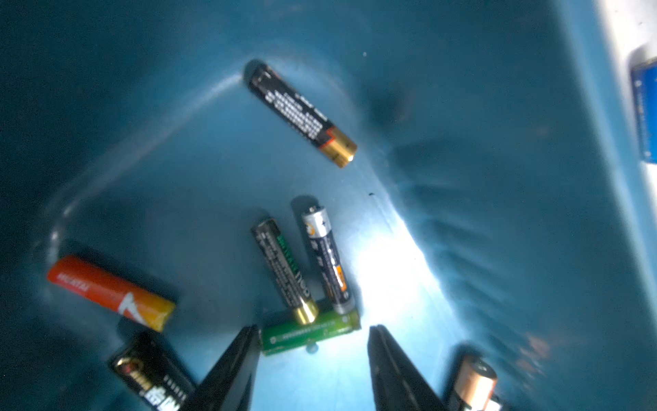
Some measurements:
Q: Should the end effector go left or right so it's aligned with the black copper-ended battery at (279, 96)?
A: left
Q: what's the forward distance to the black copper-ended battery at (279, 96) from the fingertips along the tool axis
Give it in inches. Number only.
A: 1.1
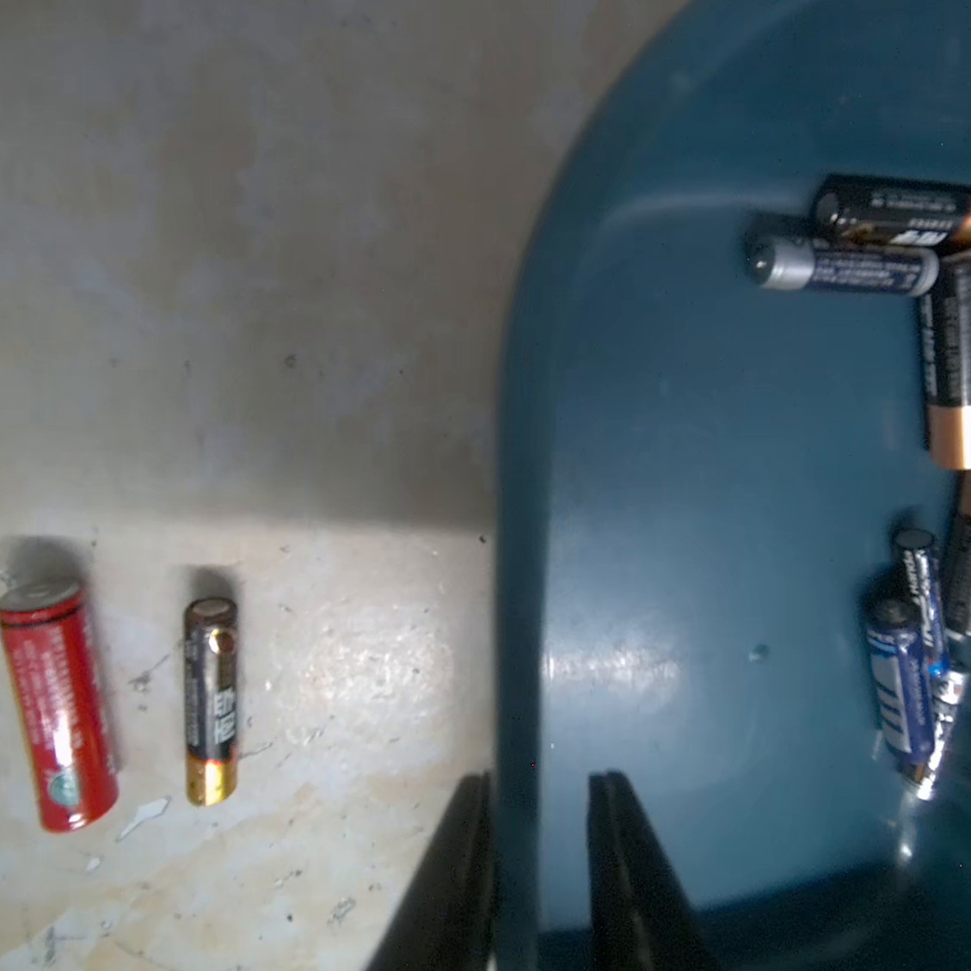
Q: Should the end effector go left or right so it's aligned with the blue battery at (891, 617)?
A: right
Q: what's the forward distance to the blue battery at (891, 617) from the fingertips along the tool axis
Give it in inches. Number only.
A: 2.4
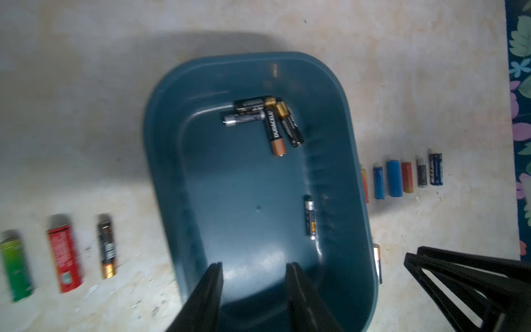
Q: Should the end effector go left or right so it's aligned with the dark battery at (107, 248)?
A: left
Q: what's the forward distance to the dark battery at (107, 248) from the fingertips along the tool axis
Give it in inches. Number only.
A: 1.8
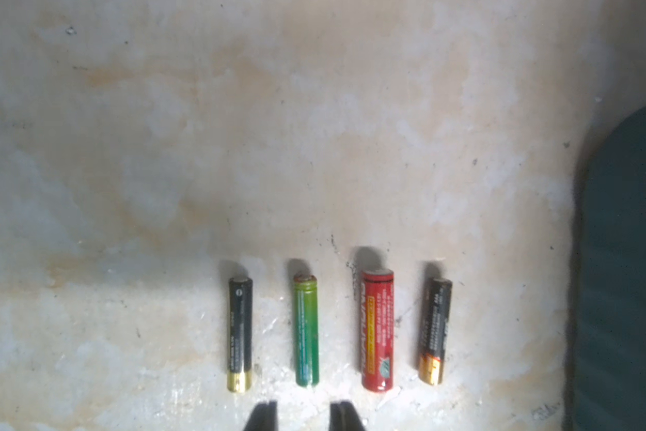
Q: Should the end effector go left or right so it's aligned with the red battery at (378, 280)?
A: right
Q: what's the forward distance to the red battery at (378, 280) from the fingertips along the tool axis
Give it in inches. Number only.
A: 2.1
